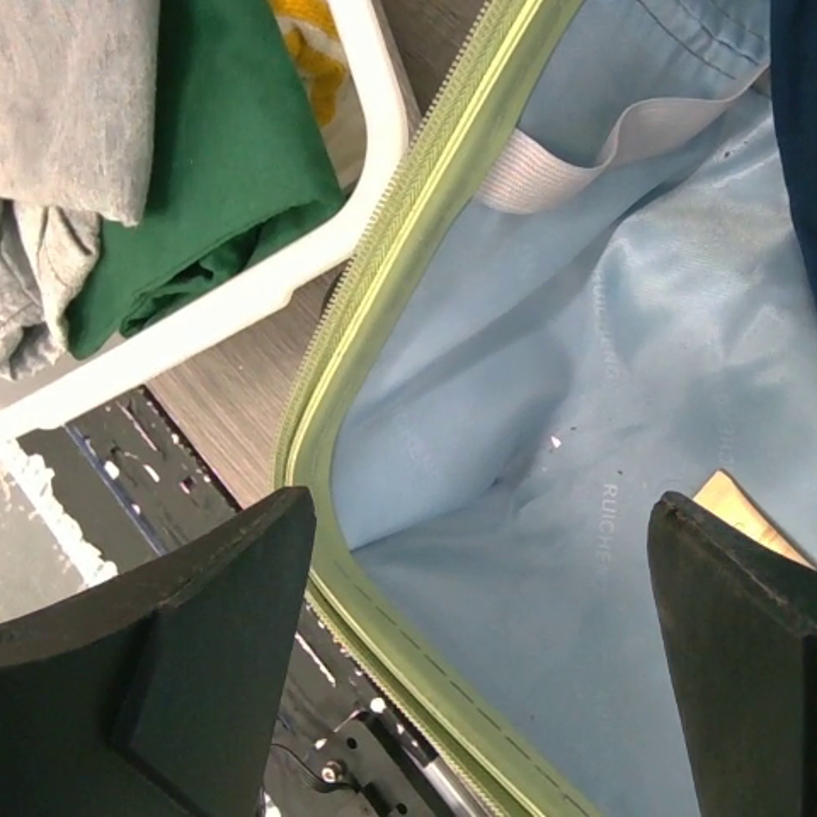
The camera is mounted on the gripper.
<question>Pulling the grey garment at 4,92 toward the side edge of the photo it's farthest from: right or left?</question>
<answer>right</answer>
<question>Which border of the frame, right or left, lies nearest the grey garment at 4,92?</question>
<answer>left</answer>
